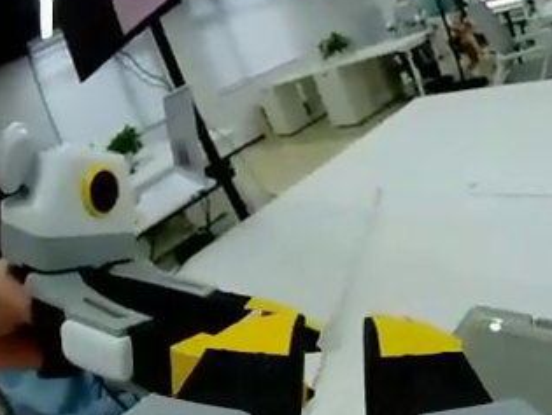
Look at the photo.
If you measured straight from the spot at pixel (102, 249) to the spot at pixel (83, 125) with a ruler, what would you get? Report lengths in m. 5.15
Distance of the spot at pixel (470, 184) from the lens? Report lengths in m. 0.57
Pick the farther one: the spot at pixel (228, 63) or the spot at pixel (102, 249). spot at pixel (228, 63)
Please report how much more distance separates the camera from the spot at pixel (367, 20) than from the spot at pixel (335, 186). Report lengths in m. 4.73
